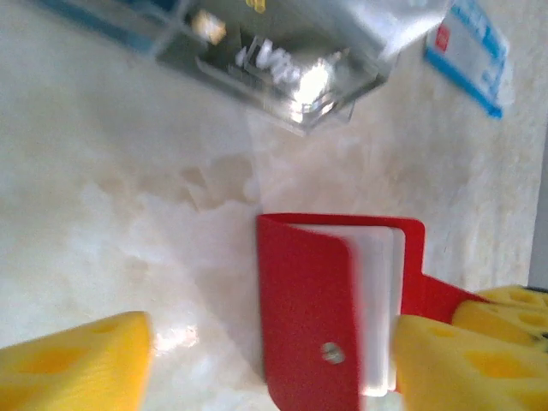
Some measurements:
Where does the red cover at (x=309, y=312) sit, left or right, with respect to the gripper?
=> right
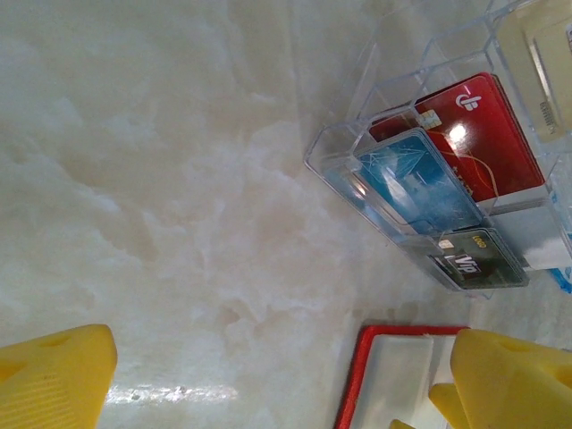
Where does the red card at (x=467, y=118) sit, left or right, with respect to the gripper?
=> right
